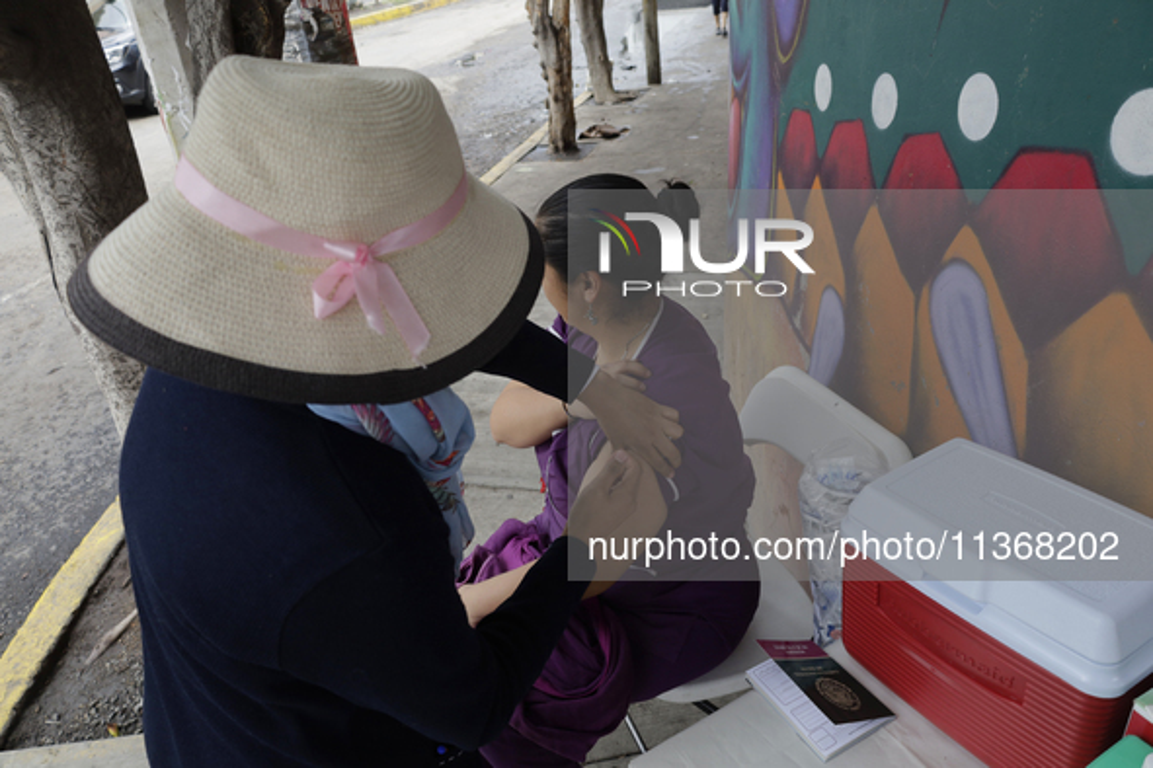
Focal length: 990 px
[request] From the camera's viewpoint, is the paper on table seen at (808, 712) closer in than the pink ribbon on hat seen at (350, 256)?
[reply] No.
[request] How much farther from the camera is the booklet on table seen at (818, 696) than pixel (309, 361)? [inches]
[reply] My estimate is 11 in.
[request] How distant is the booklet on table seen at (818, 696) from the pink ribbon on hat seen at (350, 256)? [inches]
[reply] I'd say 26 in.
[request] Pixel (1077, 14) vs the wide-brim straw hat seen at (318, 193), which is nearer the lens?
[reply] That's the wide-brim straw hat seen at (318, 193).
